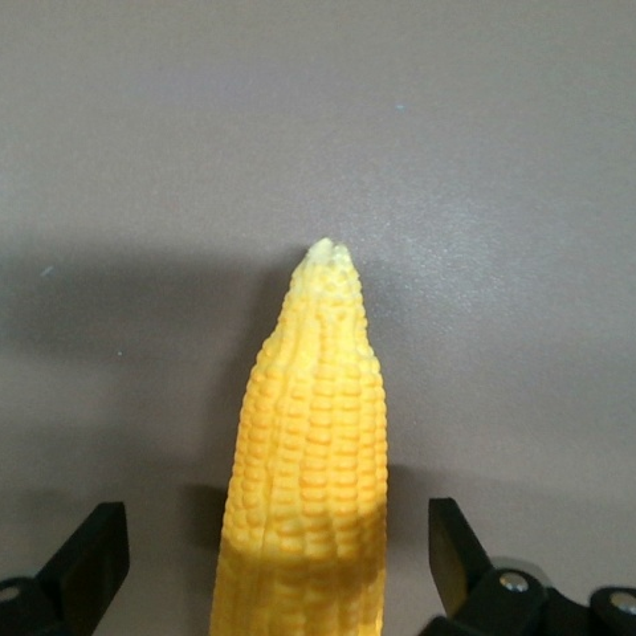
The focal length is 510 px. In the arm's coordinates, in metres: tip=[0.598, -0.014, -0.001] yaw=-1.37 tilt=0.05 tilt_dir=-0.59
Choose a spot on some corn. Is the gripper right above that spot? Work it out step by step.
Corn: at (302, 553)
Where the gripper would land: (279, 506)
Error right in the picture ≈ 0.007 m
Error up in the picture ≈ 0.004 m
Picture right, in the arm's axes = (cos(yaw), sin(yaw)) = (cos(-1.37), sin(-1.37)) = (0.199, -0.980)
Picture up, in the arm's axes = (-sin(yaw), cos(yaw)) = (0.980, 0.199)
Move = error right × picture right + error up × picture up = 0.007 × (0.199, -0.980) + 0.004 × (0.980, 0.199) = (0.005, -0.006) m
New position = tip + move = (0.598, -0.014) + (0.005, -0.006) = (0.603, -0.020) m
Length of the move = √(0.005² + (-0.006)²) = 0.008 m
Lined up (within 0.02 m)? 0.008 < 0.02, so yes
